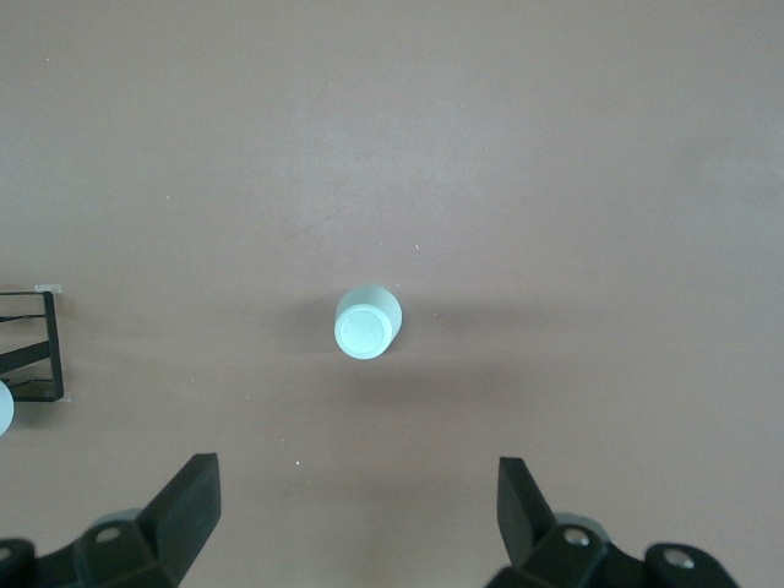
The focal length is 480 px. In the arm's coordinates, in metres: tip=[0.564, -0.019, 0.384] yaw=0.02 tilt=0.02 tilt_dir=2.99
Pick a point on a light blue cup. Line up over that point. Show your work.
Light blue cup: pixel (369, 317)
Spot straight below the gripper: (387, 321)
Offset right in the image ≈ -0.018 m
Offset up in the image ≈ 0.005 m
Image right, in the arm's axes = (cos(yaw), sin(yaw)) = (cos(0.02), sin(0.02)) = (1.000, 0.020)
Image up, in the arm's axes = (-sin(yaw), cos(yaw)) = (-0.020, 1.000)
Move = offset right · image right + offset up · image up = -0.018 · (1.000, 0.020) + 0.005 · (-0.020, 1.000) = (-0.018, 0.005) m
New position = tip + move = (0.564, -0.019) + (-0.018, 0.005) = (0.546, -0.014) m
Distance to move = √((-0.018)² + 0.005²) = 0.019 m
Already lined up (within 0.02 m)? 0.019 < 0.02, so yes
